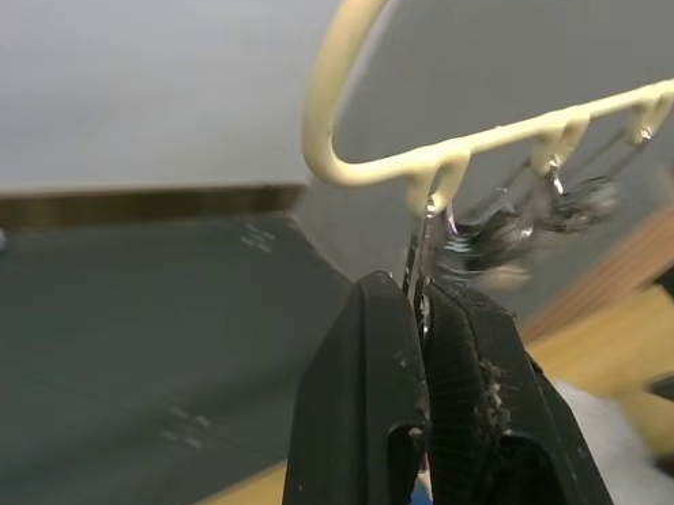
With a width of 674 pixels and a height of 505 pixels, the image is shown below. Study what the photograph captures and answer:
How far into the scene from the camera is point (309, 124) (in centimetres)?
9.4

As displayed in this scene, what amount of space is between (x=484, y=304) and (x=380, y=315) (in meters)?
0.017

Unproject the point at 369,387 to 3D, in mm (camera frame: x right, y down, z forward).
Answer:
(4, 17, 65)

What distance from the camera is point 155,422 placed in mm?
867

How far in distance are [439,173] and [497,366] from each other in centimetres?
2.9

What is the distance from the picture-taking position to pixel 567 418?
6.8 centimetres

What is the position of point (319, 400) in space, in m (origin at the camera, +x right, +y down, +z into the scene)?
(-0.002, 0.019, 0.067)

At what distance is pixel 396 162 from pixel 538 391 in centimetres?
4.7

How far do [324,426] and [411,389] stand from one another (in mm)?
12

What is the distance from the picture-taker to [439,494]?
69 millimetres

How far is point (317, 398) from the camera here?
0.068 metres

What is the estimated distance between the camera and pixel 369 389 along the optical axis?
6.5cm

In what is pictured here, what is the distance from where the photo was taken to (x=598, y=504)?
0.192ft

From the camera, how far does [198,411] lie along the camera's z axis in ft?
2.930

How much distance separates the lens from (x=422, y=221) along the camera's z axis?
0.079 meters

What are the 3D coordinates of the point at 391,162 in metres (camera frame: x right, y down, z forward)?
(0.010, -0.016, 0.097)
